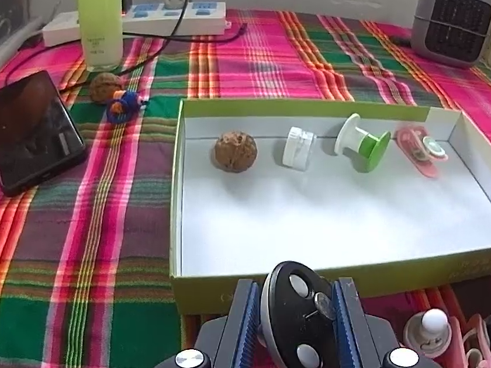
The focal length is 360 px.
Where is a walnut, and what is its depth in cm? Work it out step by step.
Position in the image: (235, 150)
Edges: (213, 146), (256, 157)
Size in the image = √((256 - 213)² + (157 - 146)²) = 44 px
True size ≈ 2.9 cm
Distance = focal length × true size / size in the image = 360 × 2.9 / 44 = 23.7 cm
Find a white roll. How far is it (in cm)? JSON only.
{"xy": [297, 146], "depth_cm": 24.0}
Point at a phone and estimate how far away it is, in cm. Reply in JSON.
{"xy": [34, 131], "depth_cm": 23.4}
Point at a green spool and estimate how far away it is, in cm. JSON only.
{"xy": [364, 142], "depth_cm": 25.4}
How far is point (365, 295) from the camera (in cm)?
18.8
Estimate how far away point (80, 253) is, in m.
0.184
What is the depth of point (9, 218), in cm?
18.6
